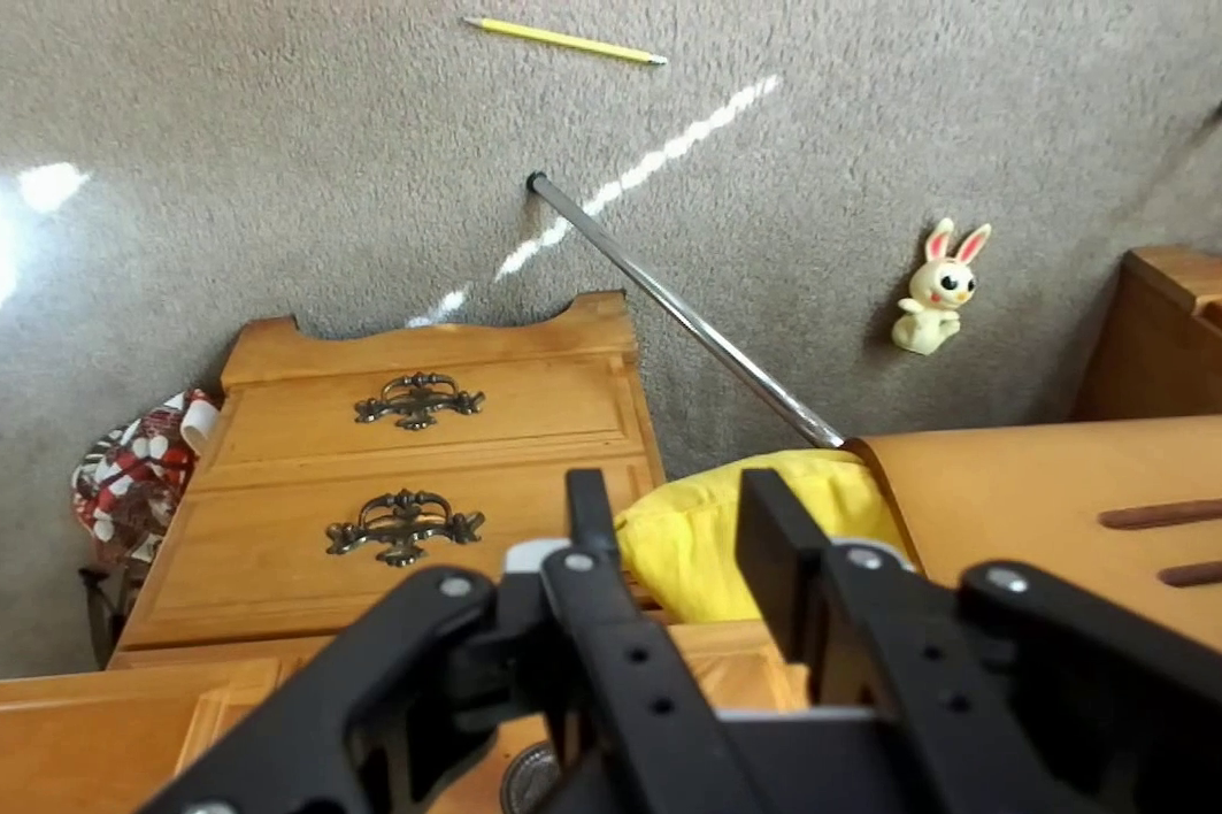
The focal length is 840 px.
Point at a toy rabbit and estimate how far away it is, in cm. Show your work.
Pixel: (936, 293)
Opposite edges: (913, 274), (972, 297)
Size in pixels = sqrt((972 - 913)^2 + (297 - 274)^2) = 63 px
True size ≈ 5.5 cm
Depth = focal length * true size / size in pixels = 840 * 5.5 / 63 = 73.3 cm
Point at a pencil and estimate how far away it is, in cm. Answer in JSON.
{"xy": [567, 41], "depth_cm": 64.8}
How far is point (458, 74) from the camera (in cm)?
66.3
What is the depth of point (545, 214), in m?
0.73
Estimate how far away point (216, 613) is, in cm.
52.5
